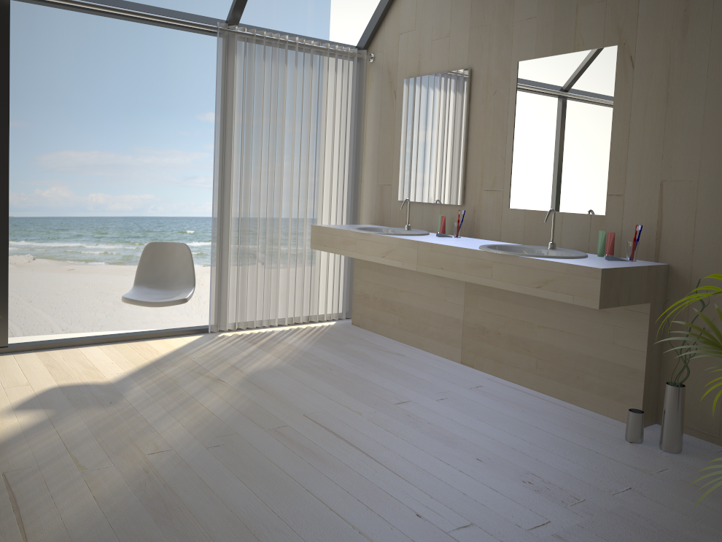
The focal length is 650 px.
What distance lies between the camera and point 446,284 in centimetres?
412

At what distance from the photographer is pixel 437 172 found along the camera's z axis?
14.1 feet

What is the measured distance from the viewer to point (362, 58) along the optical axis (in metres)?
4.83

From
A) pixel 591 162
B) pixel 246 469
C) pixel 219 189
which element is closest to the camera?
pixel 246 469

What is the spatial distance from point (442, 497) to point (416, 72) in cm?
307

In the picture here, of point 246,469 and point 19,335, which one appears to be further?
point 19,335

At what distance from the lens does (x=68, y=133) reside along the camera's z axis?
515 inches

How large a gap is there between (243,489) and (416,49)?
10.7 feet

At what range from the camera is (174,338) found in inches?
171

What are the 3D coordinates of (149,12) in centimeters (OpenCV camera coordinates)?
(-134, -164, 400)

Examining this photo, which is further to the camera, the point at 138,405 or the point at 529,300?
the point at 529,300

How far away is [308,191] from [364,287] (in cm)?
83

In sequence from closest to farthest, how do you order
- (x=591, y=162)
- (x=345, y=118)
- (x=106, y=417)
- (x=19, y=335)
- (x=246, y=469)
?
1. (x=246, y=469)
2. (x=106, y=417)
3. (x=591, y=162)
4. (x=345, y=118)
5. (x=19, y=335)

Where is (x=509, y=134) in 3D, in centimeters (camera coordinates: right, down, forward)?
(89, -81, 381)

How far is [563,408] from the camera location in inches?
131

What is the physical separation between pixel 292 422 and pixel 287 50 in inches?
105

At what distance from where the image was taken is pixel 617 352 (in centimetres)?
315

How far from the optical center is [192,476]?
240 centimetres

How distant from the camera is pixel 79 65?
1298 cm

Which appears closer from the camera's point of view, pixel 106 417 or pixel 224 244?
pixel 106 417

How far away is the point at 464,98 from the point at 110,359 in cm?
268

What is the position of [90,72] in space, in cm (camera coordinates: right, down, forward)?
(-558, -408, 1309)

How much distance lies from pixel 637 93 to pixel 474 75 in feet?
3.80
